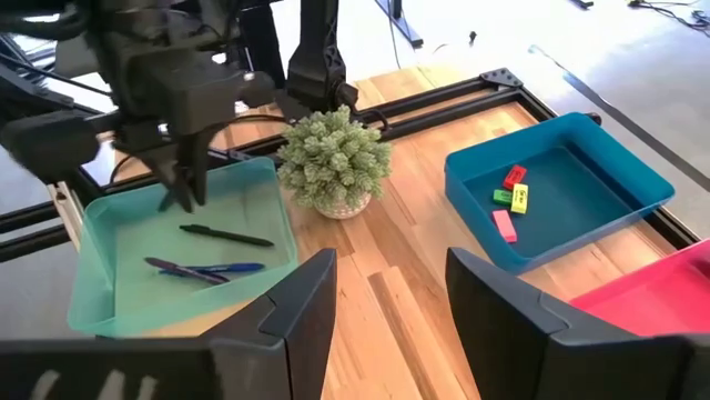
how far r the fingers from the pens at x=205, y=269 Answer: 0.436 m.
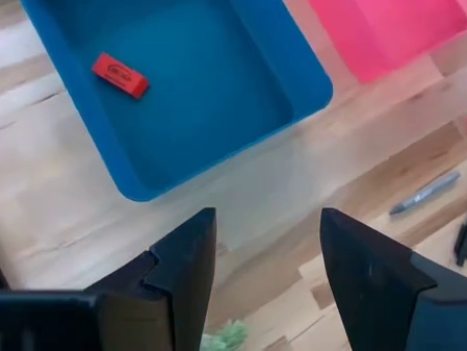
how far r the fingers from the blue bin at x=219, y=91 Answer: 0.241 m.
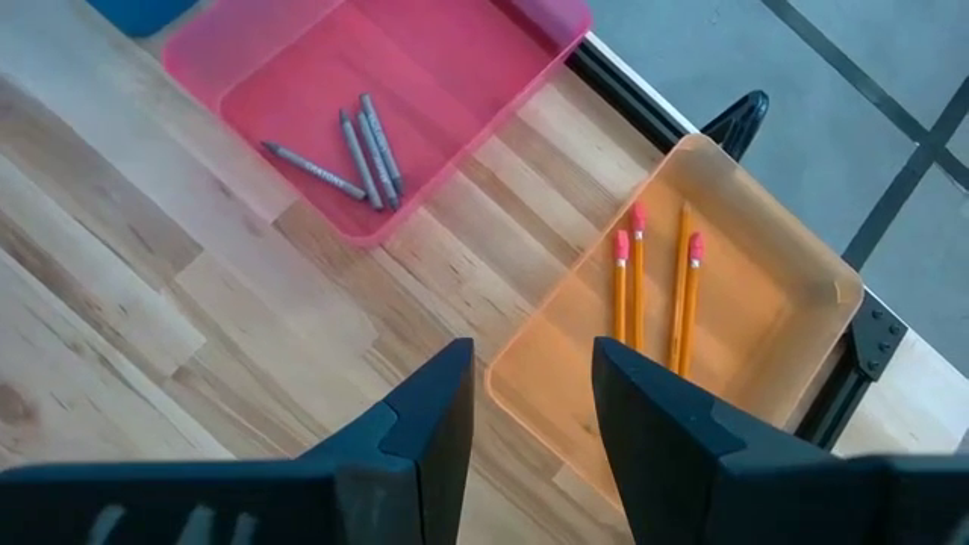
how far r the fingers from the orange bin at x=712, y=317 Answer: 0.357 m.
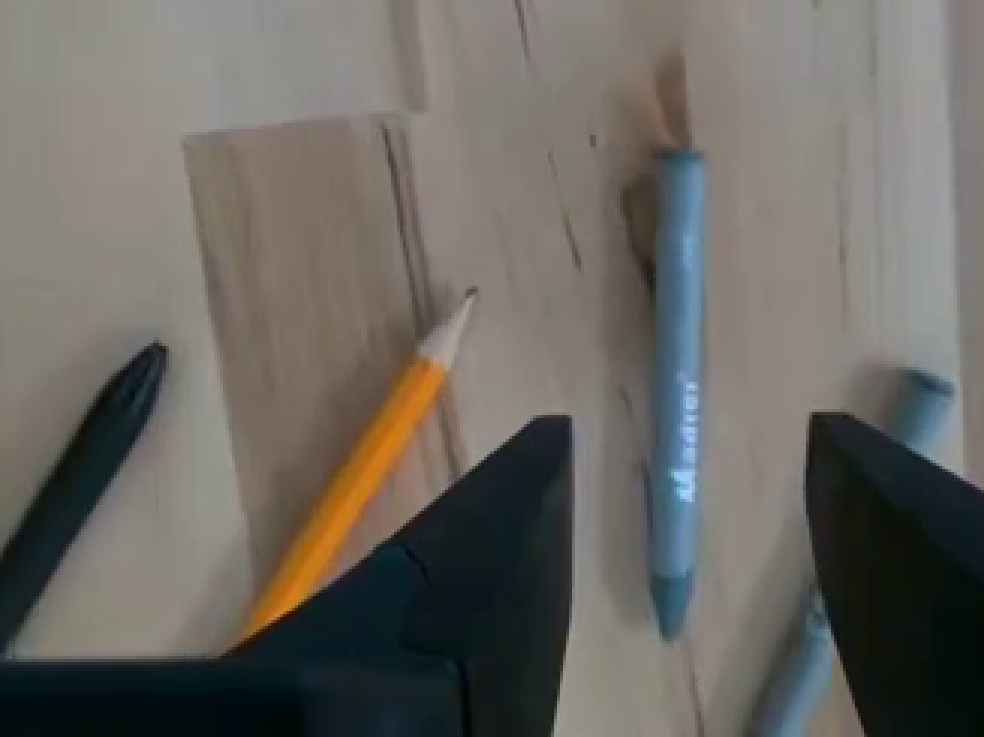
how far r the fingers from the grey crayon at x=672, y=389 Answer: 0.062 m.
